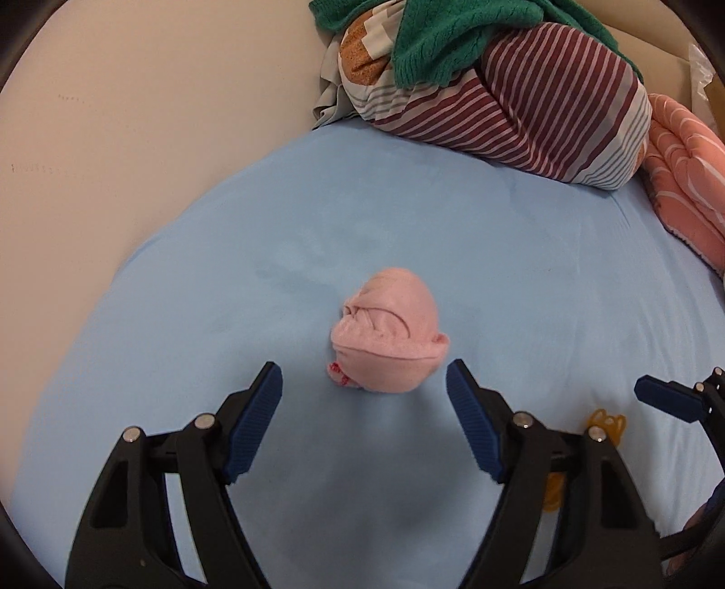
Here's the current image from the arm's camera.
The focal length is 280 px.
Depth of the spot at (204,230) minus depth of the spot at (567,425) (centimeters)? No need to be exact.
14

How far away does the spot at (224,217) sit from the point where this was shot (centimeters)? No need to be exact.
28

Estimate the camera's range to the spot at (547,103). Answer in centimeters. No need to be exact.
21

How far does the camera sit from the spot at (306,164) (centimeters)? No need to be exact.
33

Which sits closer to the camera, the spot at (200,223) or the spot at (312,268), in this frame?
spot at (312,268)

what's the real distance the spot at (204,230) to the spot at (567,425)
Answer in centimeters. No need to be exact.
37

